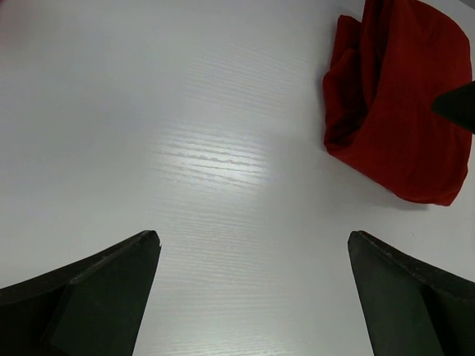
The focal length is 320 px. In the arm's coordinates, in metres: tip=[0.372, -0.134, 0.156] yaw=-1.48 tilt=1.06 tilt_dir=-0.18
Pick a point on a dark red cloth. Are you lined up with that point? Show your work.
Dark red cloth: pixel (397, 59)
Spot straight below the gripper: (188, 238)
Offset right in the image ≈ 0.176 m
Offset up in the image ≈ 0.165 m
Image right, in the arm's axes = (cos(yaw), sin(yaw)) = (cos(-1.48), sin(-1.48)) = (0.091, -0.996)
Image up, in the arm's axes = (-sin(yaw), cos(yaw)) = (0.996, 0.091)
Move = offset right · image right + offset up · image up = 0.176 · (0.091, -0.996) + 0.165 · (0.996, 0.091) = (0.180, -0.160) m
Target = tip + move = (0.372, -0.134) + (0.180, -0.160) = (0.552, -0.294) m
Length of the move = √(0.180² + (-0.160)²) = 0.241 m
Lined up (within 0.02 m)? 0.241 ≥ 0.02, so no
